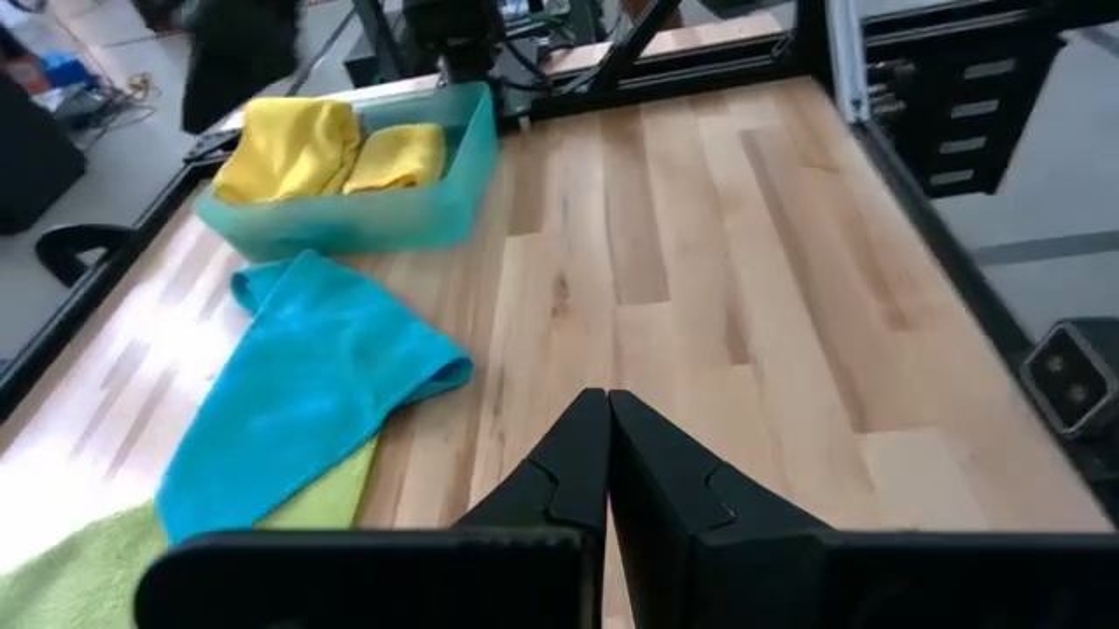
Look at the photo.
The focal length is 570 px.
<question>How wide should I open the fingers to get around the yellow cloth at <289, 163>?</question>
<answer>around 11.2 cm</answer>
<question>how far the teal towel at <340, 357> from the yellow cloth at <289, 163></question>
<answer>around 25.6 cm</answer>
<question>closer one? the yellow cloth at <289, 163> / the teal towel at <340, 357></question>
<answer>the teal towel</answer>
